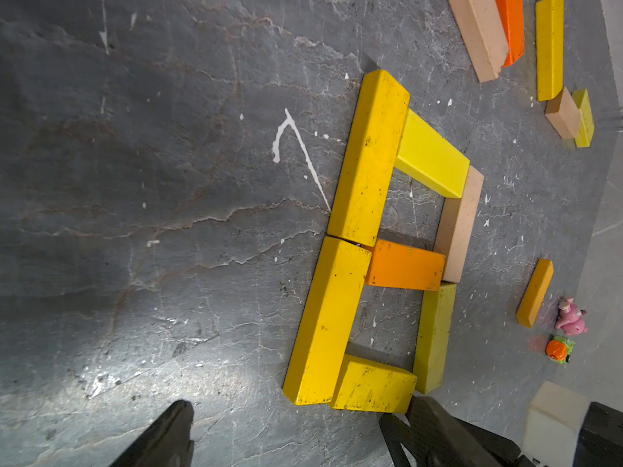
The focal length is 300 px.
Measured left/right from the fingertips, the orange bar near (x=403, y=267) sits 6.9 cm to the right.
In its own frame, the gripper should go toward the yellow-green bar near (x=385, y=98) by 4.6 cm to the right and 8.6 cm up.
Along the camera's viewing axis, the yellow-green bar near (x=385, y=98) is 16.6 cm out.
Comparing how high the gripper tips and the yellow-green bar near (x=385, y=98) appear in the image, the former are lower.
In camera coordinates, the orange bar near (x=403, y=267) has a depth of 20.4 cm.
